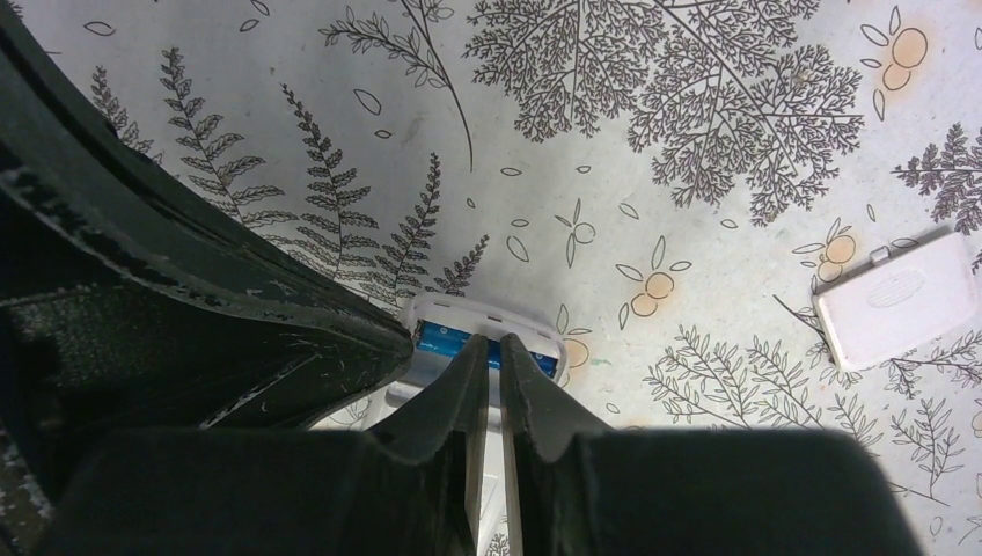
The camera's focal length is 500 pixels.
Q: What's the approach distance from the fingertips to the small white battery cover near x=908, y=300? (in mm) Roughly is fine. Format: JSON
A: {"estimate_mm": 20}
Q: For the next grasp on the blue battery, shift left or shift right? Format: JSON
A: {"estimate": "left"}
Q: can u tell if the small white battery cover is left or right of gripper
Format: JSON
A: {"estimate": "right"}
